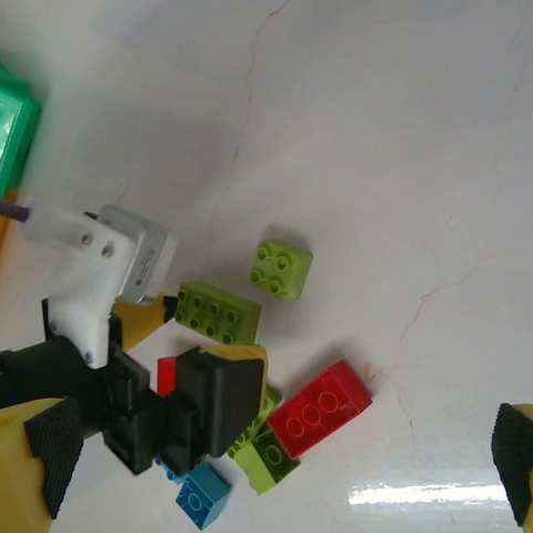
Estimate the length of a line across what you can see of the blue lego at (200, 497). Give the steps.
Actual span ≈ 4.1 cm
Opposite edges: (185, 512), (223, 476)
Apparent span = √((223 - 185)² + (512 - 476)²) = 52 px
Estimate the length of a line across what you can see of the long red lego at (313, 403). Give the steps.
Actual span ≈ 3.2 cm
Opposite edges: (302, 388), (335, 431)
Apparent span = √((335 - 302)² + (431 - 388)²) = 54 px
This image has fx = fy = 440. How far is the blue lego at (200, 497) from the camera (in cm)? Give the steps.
Distance from the camera = focal length × actual span / apparent span = 440 × 4.1 / 52 = 34.7 cm
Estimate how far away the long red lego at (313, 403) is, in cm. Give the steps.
Distance from the camera = focal length × actual span / apparent span = 440 × 3.2 / 54 = 26.1 cm
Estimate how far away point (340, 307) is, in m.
0.278
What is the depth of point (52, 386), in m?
0.205
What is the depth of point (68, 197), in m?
0.435
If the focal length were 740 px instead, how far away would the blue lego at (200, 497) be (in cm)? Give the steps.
Distance from the camera = focal length × actual span / apparent span = 740 × 4.1 / 52 = 58.3 cm
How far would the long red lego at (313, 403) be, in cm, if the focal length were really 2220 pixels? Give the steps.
Distance from the camera = focal length × actual span / apparent span = 2220 × 3.2 / 54 = 131.6 cm
